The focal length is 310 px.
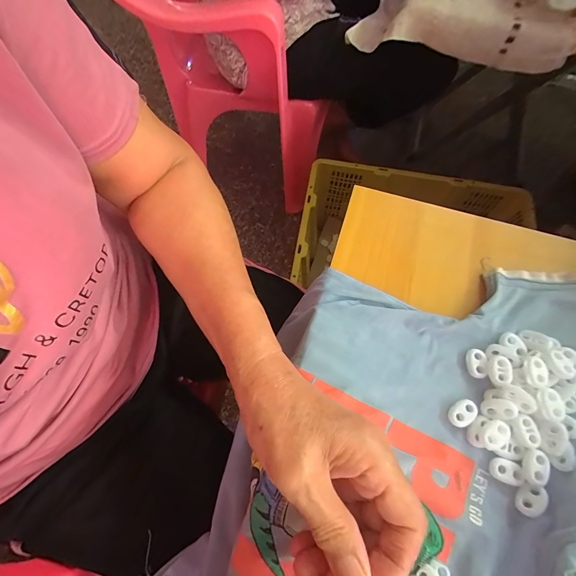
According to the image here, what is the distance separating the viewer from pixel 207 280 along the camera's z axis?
0.769 feet

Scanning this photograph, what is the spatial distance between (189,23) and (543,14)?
21.19 inches

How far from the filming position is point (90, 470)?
0.320m

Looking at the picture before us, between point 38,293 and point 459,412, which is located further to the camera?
point 459,412

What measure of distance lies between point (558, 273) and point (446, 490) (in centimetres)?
20.5

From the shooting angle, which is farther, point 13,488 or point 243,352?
point 13,488

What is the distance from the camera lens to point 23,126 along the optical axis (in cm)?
16.6

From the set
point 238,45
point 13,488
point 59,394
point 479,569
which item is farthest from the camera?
point 238,45

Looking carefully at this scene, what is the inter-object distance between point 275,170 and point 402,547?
1.056m

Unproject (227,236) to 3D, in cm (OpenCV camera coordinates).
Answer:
(-5.2, -4.4, 26.6)

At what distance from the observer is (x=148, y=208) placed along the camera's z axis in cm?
27.0

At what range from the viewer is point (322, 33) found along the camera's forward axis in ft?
1.874

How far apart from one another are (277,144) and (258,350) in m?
0.978

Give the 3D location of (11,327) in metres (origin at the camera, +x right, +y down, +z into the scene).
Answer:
(-0.166, 0.024, 0.186)

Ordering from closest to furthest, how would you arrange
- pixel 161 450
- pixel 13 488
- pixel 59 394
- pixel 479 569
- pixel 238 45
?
pixel 479 569, pixel 59 394, pixel 13 488, pixel 161 450, pixel 238 45

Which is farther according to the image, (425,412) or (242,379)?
(425,412)

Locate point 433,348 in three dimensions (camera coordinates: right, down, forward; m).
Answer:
(0.117, 0.048, 0.250)

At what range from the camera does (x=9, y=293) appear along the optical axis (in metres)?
0.179

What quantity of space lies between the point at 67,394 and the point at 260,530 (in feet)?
0.632

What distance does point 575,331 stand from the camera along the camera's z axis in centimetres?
25.5

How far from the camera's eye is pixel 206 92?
695 millimetres

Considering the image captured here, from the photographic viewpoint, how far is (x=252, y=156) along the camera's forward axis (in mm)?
1074

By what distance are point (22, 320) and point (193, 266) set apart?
11.1 centimetres
